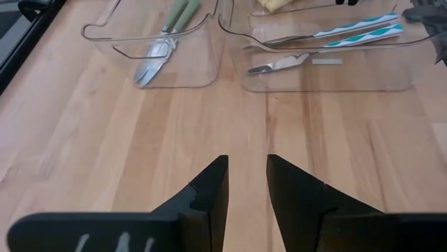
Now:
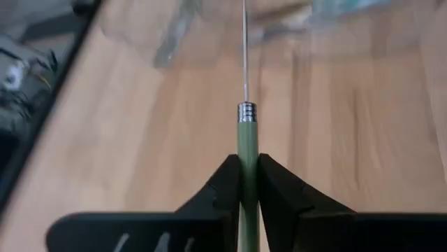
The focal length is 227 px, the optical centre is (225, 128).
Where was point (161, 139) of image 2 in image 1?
[149, 169]
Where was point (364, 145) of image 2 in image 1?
[387, 179]
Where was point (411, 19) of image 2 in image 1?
[402, 65]
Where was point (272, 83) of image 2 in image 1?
[281, 112]
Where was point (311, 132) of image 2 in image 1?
[331, 165]
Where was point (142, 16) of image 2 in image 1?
[118, 28]
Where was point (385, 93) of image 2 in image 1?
[396, 128]
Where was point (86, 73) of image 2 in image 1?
[37, 83]
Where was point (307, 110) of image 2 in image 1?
[323, 141]
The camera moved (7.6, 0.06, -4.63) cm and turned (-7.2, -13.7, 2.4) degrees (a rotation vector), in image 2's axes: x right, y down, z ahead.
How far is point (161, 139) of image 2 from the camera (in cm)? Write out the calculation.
In image 1: (149, 169)
Lens distortion: small
Corrected for the turn = (149, 169) rotated by (7.2, 13.7, -2.4) degrees = (208, 141)
Parallax in x = 208 - 161 = 47 px
Pixels from centre = 208 - 225 = -17 px
Depth = (focal length * move right - pixels from centre * move ahead) / parallax = (227 * 7.6 - (-17) * (-4.63)) / 47 = (1725.2 - 78.71) / 47 = 1646.49 / 47 = 35.0 cm
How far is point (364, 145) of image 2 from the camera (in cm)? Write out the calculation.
In image 1: (387, 179)
Lens distortion: small
Corrected for the turn = (387, 179) rotated by (7.2, 13.7, -2.4) degrees = (485, 149)
Parallax in x = 485 - 364 = 121 px
Pixels from centre = 485 - 225 = 260 px
Depth = (focal length * move right - pixels from centre * move ahead) / parallax = (227 * 7.6 - 260 * (-4.63)) / 121 = (1725.2 - (-1203.8)) / 121 = 2929 / 121 = 24.2 cm
